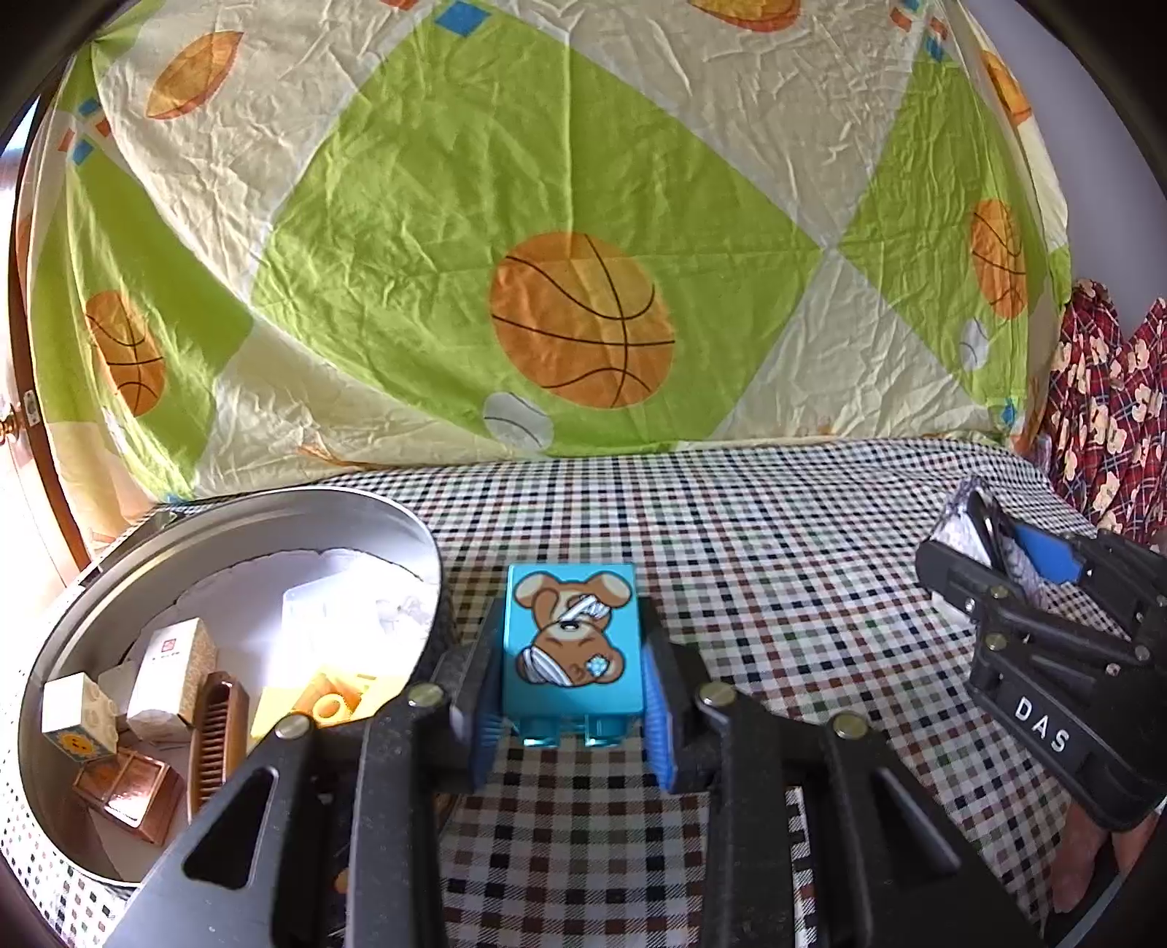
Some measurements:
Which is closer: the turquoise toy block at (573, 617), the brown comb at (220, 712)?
turquoise toy block

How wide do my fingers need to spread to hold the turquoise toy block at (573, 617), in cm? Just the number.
3.0

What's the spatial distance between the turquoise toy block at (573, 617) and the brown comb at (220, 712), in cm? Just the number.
18.8

